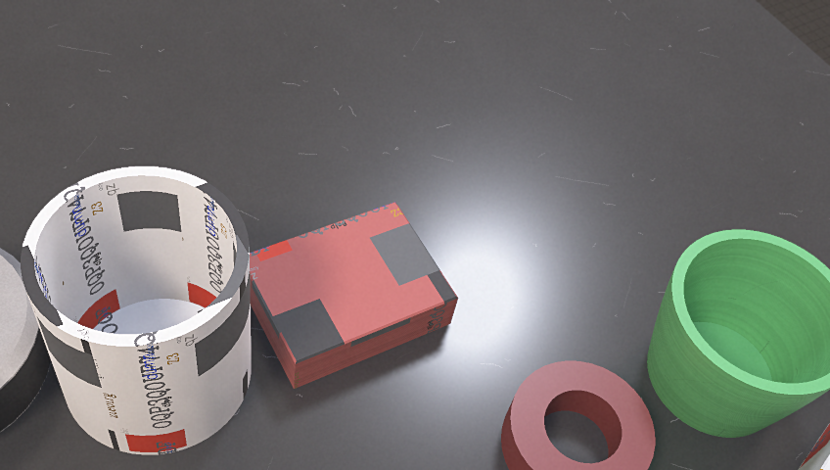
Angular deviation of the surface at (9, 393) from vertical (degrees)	0°
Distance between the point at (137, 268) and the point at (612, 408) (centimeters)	20 cm
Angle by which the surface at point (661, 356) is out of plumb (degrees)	9°
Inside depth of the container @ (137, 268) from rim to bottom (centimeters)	8 cm
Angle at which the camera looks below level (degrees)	52°
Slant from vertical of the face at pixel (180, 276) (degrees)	0°
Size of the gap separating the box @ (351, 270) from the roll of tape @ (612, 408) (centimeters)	4 cm
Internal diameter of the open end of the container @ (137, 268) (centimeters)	7 cm
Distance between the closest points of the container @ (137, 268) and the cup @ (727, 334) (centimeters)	17 cm
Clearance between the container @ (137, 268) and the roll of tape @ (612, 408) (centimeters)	11 cm
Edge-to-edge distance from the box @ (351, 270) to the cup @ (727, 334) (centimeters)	8 cm
